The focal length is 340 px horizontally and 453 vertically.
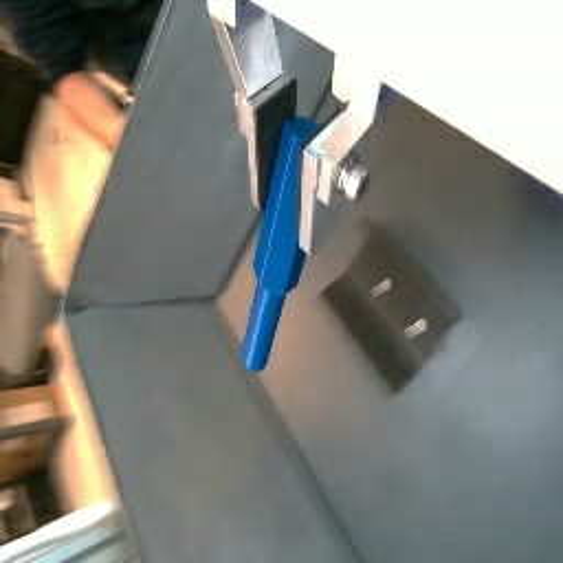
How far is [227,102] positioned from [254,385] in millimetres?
296

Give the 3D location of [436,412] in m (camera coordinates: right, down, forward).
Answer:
(0.170, 0.104, 0.360)

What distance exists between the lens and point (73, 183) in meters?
2.33

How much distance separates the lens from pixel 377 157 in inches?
16.34

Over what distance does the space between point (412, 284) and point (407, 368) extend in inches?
2.69

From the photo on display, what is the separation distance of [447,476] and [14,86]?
3.31m

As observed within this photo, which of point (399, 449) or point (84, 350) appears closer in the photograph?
point (399, 449)

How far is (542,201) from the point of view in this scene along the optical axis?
1.049 ft

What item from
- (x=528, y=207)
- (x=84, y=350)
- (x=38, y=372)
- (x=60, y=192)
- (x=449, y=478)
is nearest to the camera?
(x=528, y=207)

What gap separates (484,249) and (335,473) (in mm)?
256

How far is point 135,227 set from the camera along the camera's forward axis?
0.51m

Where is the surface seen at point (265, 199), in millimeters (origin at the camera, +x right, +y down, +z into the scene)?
(-5, -27, 151)

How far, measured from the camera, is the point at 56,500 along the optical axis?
2.10 m

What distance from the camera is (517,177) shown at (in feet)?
1.09

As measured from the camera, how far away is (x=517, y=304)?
1.066ft

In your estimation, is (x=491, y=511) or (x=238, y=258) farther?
(x=238, y=258)

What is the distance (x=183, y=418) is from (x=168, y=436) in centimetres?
2.5

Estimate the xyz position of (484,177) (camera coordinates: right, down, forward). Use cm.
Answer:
(21.4, -8.0, 34.8)

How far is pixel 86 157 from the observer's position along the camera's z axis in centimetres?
225.4

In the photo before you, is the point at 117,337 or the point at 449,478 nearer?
the point at 449,478

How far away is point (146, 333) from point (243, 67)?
1.512ft

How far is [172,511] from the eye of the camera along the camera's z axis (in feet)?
1.36

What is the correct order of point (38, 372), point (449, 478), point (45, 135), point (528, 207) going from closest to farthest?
point (528, 207) → point (449, 478) → point (38, 372) → point (45, 135)
